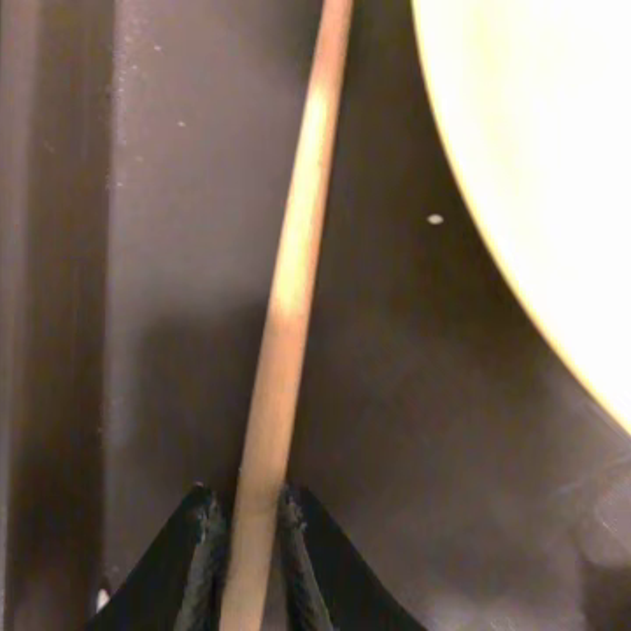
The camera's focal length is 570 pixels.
From the hand's current position, the yellow plate at pixel x=605, y=209 is to the right.
The end effector points straight at the thin wooden chopstick at pixel x=290, y=300 after shifting 0.4 inches to the right and 1.3 inches up.
Straight-line range from the fingertips to the brown tray at pixel x=56, y=263: 2.0 inches.
The gripper's remaining advance to be level with the thin wooden chopstick at pixel x=290, y=300 is 0.7 inches.
The axial distance from the jaws to the yellow plate at pixel x=605, y=209 is 0.6 inches.
